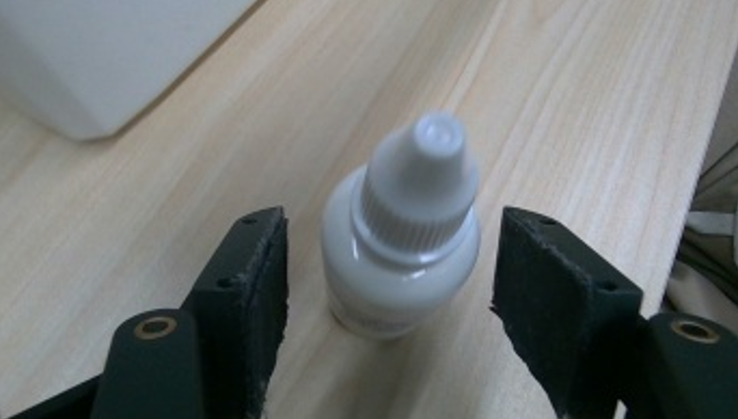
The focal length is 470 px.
the white rectangular plastic bin at (89, 26) camera distance: 10.9 centimetres.
point (31, 96) camera distance: 11.4 centimetres.
point (572, 141) camera distance: 15.9 centimetres.
the ribbed white cap at (402, 238) camera distance: 6.2 centimetres.
point (67, 57) camera distance: 10.9 centimetres.
